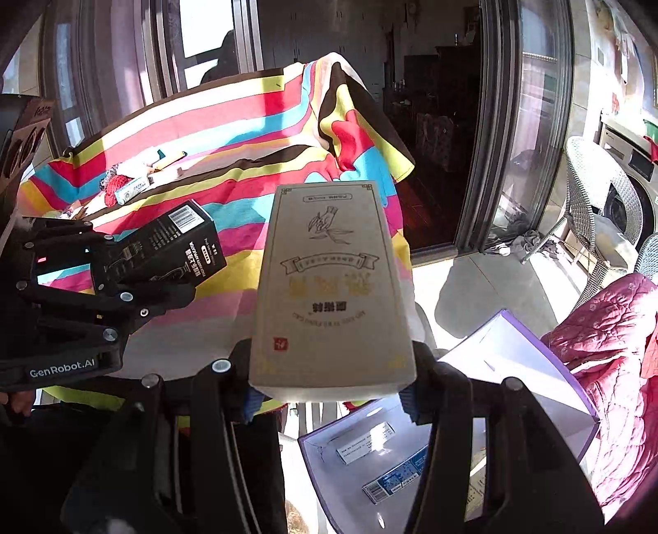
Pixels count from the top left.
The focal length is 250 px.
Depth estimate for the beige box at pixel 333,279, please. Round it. Looks like 8 cm.
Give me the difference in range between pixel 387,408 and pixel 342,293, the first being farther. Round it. It's 20 cm deeper.
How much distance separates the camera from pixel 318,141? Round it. Somewhere near 42 cm.
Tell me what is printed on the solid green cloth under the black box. The cloth is multicoloured and striped, not solid green.
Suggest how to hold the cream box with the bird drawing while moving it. Grip both sides gently without crushing it.
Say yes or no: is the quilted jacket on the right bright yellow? No, it's dark pink.
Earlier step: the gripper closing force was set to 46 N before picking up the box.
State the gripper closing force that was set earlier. 46 N
